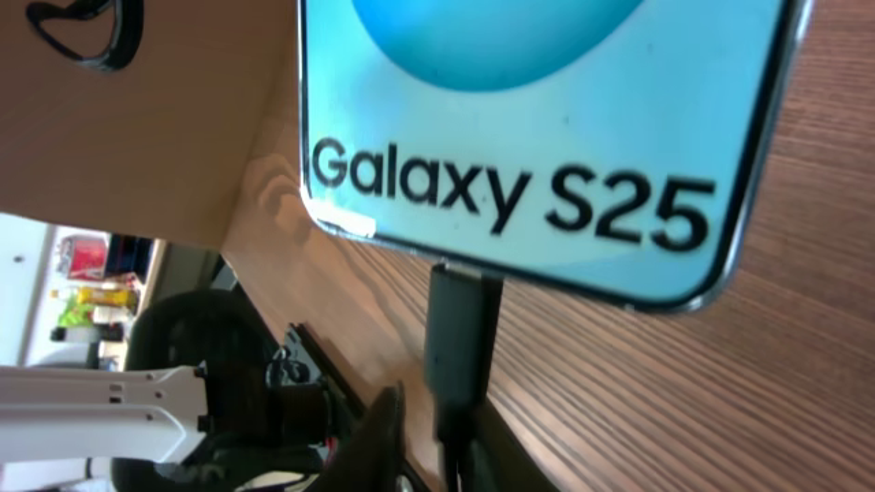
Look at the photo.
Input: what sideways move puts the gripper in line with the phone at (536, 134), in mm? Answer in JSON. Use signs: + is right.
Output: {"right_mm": 14}
